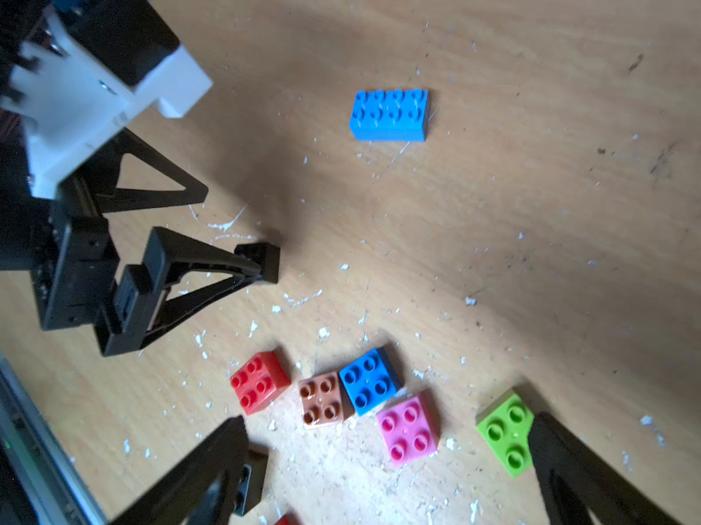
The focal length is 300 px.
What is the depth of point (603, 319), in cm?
19.2
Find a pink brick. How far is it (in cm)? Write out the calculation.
Position in the image: (411, 440)
Opposite edges: (385, 441), (429, 422)
Size in the image = sqrt((429 - 385)^2 + (441 - 422)^2) = 48 px
Real size ≈ 3.1 cm
Depth = focal length * real size / size in the image = 300 * 3.1 / 48 = 19.4 cm
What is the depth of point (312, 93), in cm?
29.6
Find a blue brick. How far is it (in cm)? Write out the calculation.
Position in the image: (388, 114)
Opposite edges: (351, 115), (427, 115)
Size in the image = 427 - 351 = 76 px
Real size ≈ 6.3 cm
Depth = focal length * real size / size in the image = 300 * 6.3 / 76 = 24.9 cm
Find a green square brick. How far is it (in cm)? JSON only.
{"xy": [503, 423], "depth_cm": 17.7}
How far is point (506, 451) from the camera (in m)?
0.173
